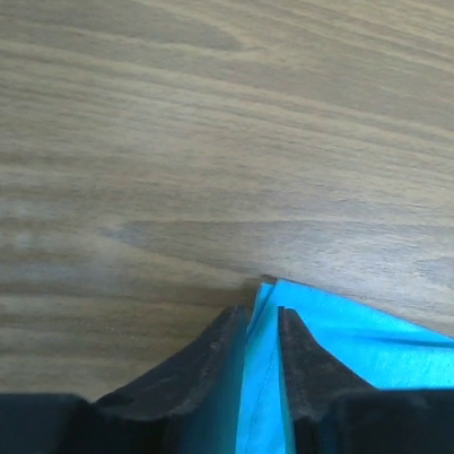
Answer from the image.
does the cloth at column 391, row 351 fall within 0.12 m of gripper tips
yes
